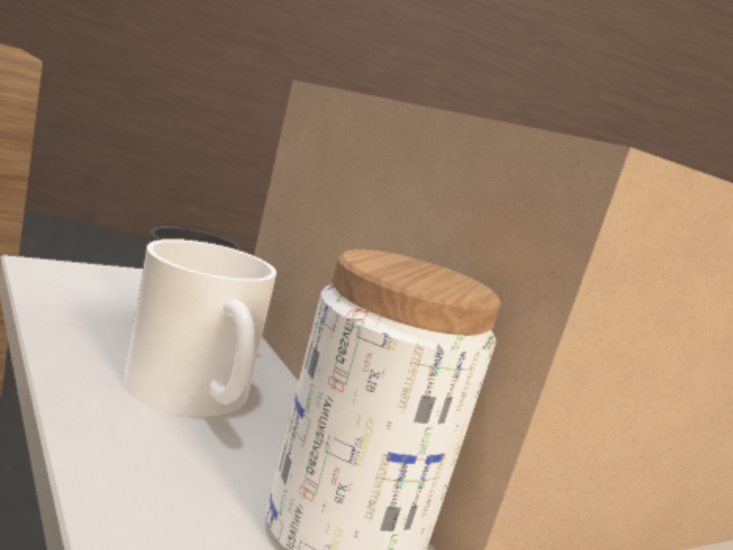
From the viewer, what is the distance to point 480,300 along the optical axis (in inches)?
10.90

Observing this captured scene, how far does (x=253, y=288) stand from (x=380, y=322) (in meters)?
0.15

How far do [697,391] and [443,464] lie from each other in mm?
159

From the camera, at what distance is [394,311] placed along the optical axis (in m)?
0.26

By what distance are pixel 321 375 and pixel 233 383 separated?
0.361 feet

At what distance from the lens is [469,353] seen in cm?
27.0

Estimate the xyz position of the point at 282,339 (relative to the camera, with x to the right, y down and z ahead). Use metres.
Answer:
(-0.070, 0.054, 0.535)

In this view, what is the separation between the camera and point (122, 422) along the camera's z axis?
37.8 centimetres

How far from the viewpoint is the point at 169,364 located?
396mm

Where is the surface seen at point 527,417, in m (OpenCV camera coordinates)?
(0.074, 0.065, 0.289)

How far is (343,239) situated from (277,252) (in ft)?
0.39

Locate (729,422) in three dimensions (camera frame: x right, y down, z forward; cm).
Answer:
(21.5, 8.7, 37.1)

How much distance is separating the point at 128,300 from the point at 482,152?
0.37m

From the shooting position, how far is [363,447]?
272 millimetres

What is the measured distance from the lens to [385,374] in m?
0.26

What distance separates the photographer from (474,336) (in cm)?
27.6

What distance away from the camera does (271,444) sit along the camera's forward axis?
1.299 ft

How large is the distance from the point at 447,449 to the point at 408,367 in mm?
50
